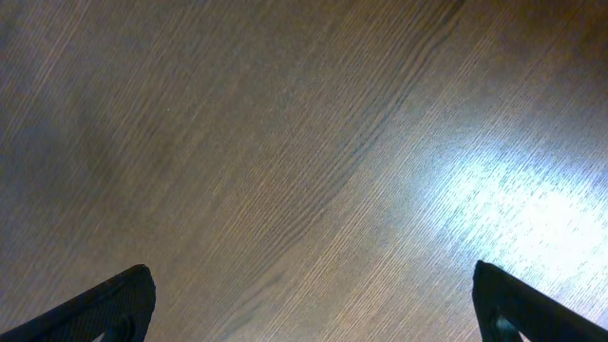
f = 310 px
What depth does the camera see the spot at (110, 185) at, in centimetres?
28.3
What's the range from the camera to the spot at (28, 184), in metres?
0.282
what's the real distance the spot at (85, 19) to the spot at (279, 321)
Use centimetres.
32.8
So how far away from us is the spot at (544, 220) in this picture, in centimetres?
29.3
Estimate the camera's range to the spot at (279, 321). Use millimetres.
299
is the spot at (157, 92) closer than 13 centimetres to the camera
No.
